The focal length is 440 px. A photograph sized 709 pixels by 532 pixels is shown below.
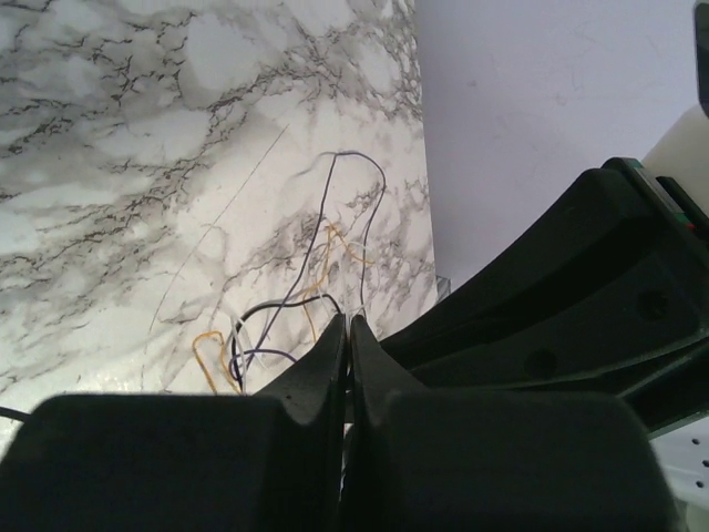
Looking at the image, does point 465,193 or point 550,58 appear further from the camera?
point 465,193

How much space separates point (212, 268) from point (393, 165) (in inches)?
12.31

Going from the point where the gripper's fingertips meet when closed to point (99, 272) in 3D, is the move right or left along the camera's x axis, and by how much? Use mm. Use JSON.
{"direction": "left", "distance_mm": 114}

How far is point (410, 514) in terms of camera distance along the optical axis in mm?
29

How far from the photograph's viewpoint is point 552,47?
1.919 feet

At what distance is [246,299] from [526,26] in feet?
1.811

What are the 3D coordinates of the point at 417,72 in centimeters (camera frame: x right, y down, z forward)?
(8.6, -26.5, 58.8)

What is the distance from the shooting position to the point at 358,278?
1.467ft

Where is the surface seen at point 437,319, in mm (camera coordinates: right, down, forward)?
(28, 18, 149)

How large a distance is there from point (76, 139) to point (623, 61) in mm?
636

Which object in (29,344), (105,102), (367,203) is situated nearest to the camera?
(29,344)

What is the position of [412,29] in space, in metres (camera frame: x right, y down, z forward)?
(0.077, -0.312, 0.565)

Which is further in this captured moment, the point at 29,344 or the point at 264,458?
the point at 29,344

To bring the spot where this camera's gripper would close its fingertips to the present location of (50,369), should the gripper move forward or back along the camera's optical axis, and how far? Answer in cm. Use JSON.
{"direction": "forward", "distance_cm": 3.5}

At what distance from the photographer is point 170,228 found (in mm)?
238

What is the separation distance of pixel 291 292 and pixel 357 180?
0.500ft

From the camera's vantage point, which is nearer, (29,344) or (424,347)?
(424,347)

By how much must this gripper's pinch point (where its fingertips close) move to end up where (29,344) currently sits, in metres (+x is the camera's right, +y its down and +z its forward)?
(-0.128, 0.014, 0.028)

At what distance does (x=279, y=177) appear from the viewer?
32.4 cm

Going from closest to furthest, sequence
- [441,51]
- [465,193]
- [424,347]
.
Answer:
1. [424,347]
2. [441,51]
3. [465,193]

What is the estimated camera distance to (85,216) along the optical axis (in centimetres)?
19.6

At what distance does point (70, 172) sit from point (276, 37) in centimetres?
19.0

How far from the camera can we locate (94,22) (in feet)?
0.647

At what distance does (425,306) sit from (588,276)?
1.721 feet

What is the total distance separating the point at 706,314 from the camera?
0.099 m

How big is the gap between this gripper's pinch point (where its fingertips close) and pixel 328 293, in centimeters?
24.4

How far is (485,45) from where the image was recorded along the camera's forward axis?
2.020 ft
